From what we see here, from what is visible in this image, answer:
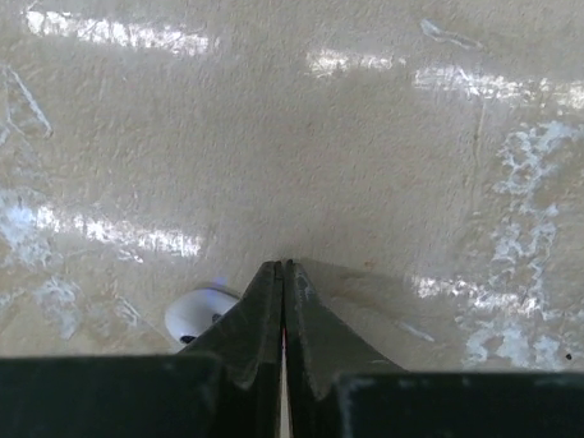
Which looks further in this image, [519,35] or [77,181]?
[77,181]

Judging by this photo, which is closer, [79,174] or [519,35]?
[519,35]

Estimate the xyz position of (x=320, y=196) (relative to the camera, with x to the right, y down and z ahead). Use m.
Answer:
(0.008, -0.007, 0.146)

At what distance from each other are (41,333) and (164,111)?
0.086 metres

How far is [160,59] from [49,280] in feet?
0.263

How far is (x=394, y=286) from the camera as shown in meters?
0.149

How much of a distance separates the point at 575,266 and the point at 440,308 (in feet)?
0.129

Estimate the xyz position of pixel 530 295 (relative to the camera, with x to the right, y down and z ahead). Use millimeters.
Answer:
(69, 22, 145)

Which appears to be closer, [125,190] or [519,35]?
[519,35]

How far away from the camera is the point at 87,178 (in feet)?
0.504

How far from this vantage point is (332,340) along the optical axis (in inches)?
3.44

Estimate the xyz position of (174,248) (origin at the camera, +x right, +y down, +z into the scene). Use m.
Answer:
(-0.036, 0.009, 0.155)

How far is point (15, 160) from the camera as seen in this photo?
15.5cm

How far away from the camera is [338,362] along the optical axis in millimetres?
77

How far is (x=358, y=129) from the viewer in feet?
0.462

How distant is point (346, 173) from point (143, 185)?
0.201 feet

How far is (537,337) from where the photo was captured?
147mm

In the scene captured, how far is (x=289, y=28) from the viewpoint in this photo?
0.451ft

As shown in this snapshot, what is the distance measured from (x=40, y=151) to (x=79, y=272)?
1.57 inches

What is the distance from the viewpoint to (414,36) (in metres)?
0.134

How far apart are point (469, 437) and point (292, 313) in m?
0.072
